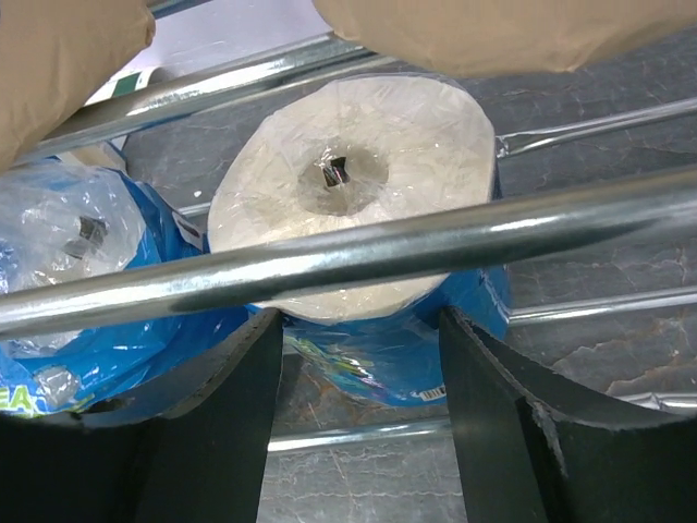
[request] Quick one: depth of the shelf rod @ (x=373, y=248)? Answer in a sentence.
[reply] That's 7.5 cm.
[request] I need to know which is nearer the camera, the spot at (x=245, y=48) or the white roll @ (x=417, y=141). Answer in a sentence.
[reply] The white roll @ (x=417, y=141) is in front.
[request] Where along the depth axis is the spot at (x=19, y=218), counting from the camera? Tell me briefly.
[reply] Depth: 15.2 cm.
[request] In terms of depth, which comes first from the camera: the spot at (x=680, y=82) or the spot at (x=87, y=344)? Answer in a sentence.
[reply] The spot at (x=87, y=344) is in front.
